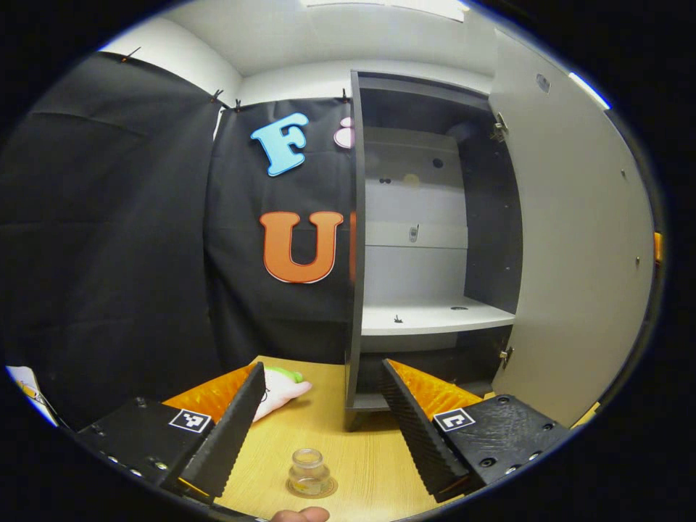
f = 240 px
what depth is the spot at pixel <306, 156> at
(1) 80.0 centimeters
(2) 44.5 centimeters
1
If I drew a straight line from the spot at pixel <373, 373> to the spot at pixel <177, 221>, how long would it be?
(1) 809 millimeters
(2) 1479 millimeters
1
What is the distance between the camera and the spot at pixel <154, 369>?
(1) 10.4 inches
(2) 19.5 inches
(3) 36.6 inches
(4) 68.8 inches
2
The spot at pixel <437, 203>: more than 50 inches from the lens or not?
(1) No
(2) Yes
1
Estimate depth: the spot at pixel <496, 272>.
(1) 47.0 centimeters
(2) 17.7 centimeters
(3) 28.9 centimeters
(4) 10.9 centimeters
1
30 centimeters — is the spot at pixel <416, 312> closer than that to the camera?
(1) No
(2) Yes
1
